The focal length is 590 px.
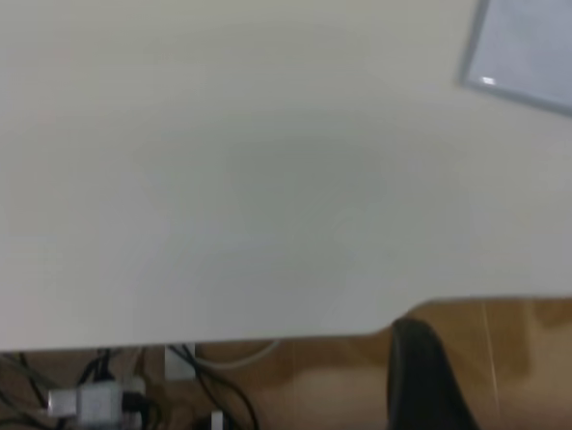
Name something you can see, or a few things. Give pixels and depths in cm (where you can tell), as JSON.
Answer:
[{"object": "bag", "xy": [546, 44], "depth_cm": 50.9}, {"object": "power strip", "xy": [92, 402]}]

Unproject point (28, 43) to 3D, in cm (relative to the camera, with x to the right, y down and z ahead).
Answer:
(-21.5, -14.3, 50.4)

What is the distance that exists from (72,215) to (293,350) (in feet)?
2.556

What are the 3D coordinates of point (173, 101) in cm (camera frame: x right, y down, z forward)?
(-9.3, -9.3, 49.3)

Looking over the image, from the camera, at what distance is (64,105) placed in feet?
1.609

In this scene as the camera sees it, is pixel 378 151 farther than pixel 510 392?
No

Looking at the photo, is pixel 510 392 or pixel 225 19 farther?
pixel 510 392

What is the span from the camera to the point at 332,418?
114.7 centimetres

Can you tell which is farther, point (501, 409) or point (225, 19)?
point (501, 409)

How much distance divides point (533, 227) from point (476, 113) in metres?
0.104

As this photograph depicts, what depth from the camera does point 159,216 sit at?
46.7 centimetres

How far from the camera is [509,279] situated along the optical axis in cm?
46.0

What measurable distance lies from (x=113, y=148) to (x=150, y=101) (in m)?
0.050

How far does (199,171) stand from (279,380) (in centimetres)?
77.6

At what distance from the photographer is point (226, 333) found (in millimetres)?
445

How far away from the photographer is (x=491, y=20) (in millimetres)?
514

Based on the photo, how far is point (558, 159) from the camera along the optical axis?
0.485 meters

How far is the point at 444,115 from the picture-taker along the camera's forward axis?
1.618 ft
